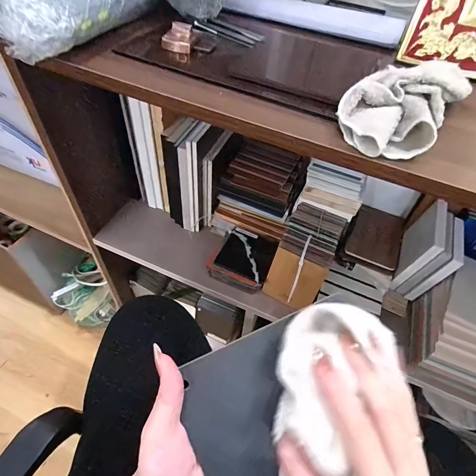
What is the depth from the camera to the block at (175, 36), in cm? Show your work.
Edges: (161, 38), (194, 38)
Real size parallel to the image plane ≈ 4.2 cm
Size in the image = 194 − 161 = 33 px
Focal length ≈ 320 px
Distance = focal length × real size ÷ size in the image = 320 × 4.2 ÷ 33 = 40.7 cm
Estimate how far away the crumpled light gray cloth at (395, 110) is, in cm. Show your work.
Edges: (343, 95), (469, 95)
Real size parallel to the image plane ≈ 12.7 cm
Size in the image = 469 − 343 = 126 px
Distance = focal length × real size ÷ size in the image = 320 × 12.7 ÷ 126 = 32.3 cm
